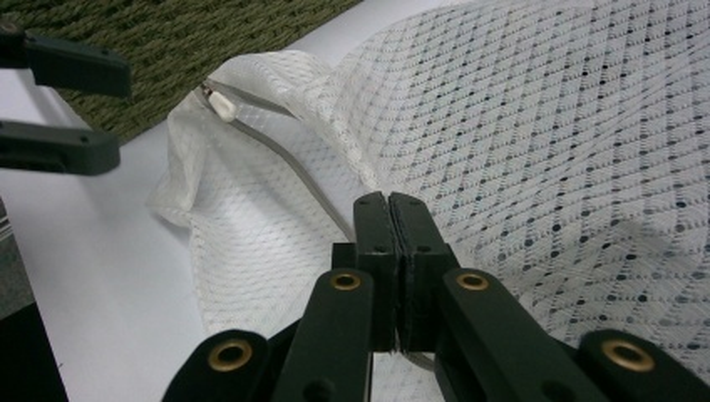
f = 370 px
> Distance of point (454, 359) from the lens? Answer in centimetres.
about 6.7 centimeters
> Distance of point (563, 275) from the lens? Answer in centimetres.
about 13.8 centimeters
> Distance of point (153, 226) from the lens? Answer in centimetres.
about 22.9 centimeters
